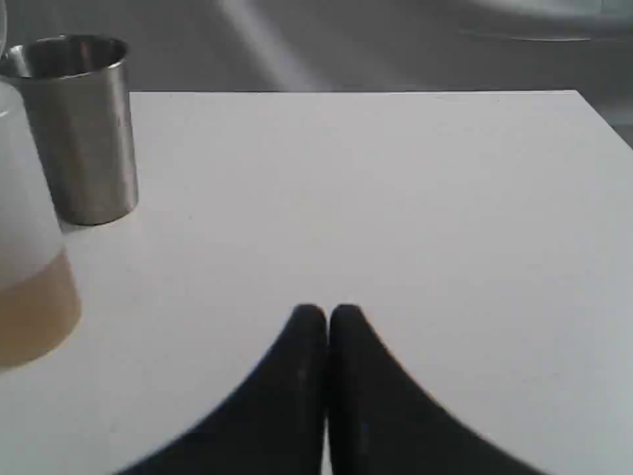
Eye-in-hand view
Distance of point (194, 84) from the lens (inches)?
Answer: about 48.3 inches
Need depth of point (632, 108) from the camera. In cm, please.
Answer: about 136.2 centimetres
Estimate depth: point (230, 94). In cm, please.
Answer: about 69.3 centimetres
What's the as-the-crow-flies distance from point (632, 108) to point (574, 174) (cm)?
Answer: about 98.2 centimetres
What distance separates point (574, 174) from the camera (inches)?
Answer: about 21.5 inches
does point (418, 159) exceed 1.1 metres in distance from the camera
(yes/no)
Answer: no
